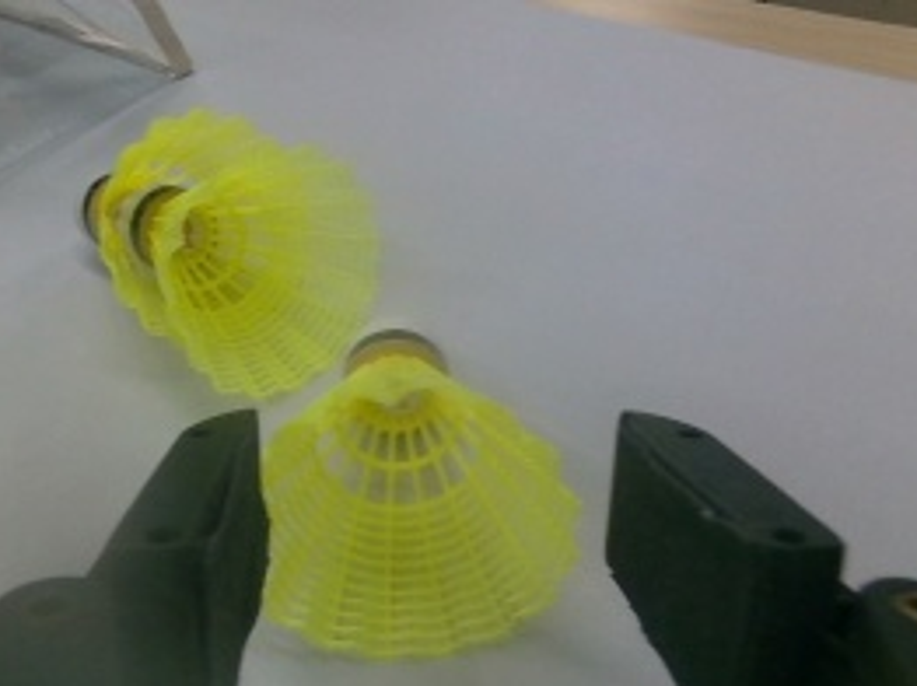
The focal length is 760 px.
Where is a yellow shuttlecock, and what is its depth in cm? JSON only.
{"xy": [418, 498], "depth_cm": 17.8}
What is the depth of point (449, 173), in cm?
27.9
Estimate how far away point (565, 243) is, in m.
0.24
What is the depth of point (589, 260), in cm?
23.8
